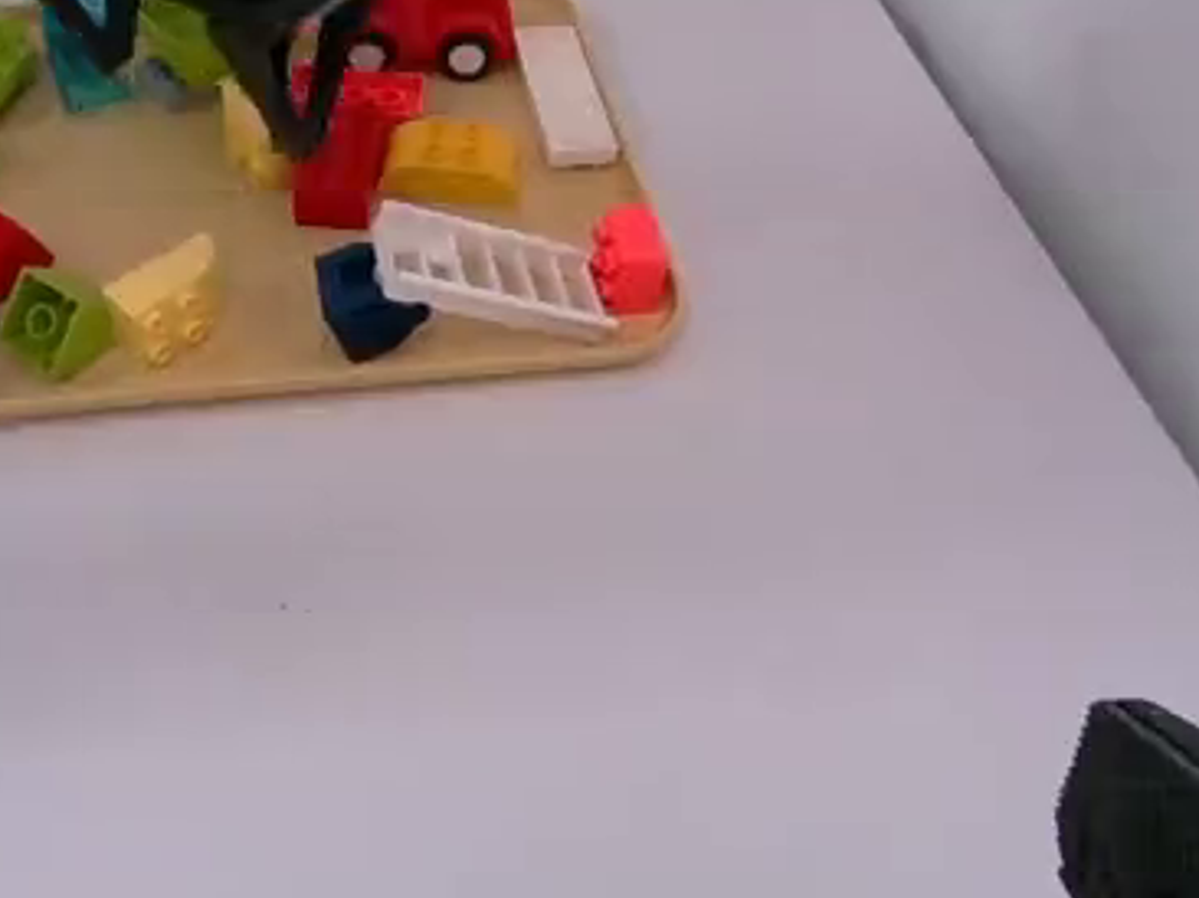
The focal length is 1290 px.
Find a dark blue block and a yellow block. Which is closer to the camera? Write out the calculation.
Dark blue block: at (365, 319), depth ≈ 48.7 cm
Yellow block: at (443, 162), depth ≈ 56.1 cm
Compare the depths: 48.7 < 56.1
Closer to the camera: dark blue block
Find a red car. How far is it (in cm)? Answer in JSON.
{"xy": [443, 24], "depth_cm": 62.2}
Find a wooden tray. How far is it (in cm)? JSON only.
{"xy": [116, 181], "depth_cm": 57.2}
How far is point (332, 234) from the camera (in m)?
0.557
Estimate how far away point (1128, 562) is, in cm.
46.2
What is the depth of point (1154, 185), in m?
0.536
